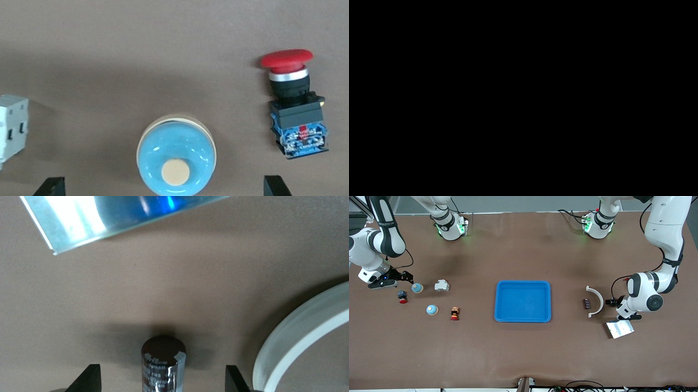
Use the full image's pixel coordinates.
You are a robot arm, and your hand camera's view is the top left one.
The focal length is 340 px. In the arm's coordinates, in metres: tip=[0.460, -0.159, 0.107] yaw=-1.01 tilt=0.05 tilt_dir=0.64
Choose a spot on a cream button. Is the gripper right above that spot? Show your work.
Cream button: pixel (175, 163)
Where the gripper would land: (171, 133)
Gap right in the picture ≈ 0.004 m
Gap up in the picture ≈ -0.019 m
Picture right, in the arm's axes = (cos(yaw), sin(yaw)) = (cos(-1.01), sin(-1.01)) = (0.532, -0.847)
Picture up, in the arm's axes = (-sin(yaw), cos(yaw)) = (0.847, 0.532)
Move = gap right · picture right + gap up · picture up = 0.004 · (0.532, -0.847) + (-0.019) · (0.847, 0.532) = (-0.014, -0.013) m
Goal = tip + move = (0.460, -0.159) + (-0.014, -0.013) = (0.446, -0.172) m
Distance to move = √((-0.014)² + (-0.013)²) = 0.019 m
Lined up (within 0.02 m)? 0.019 < 0.02, so yes
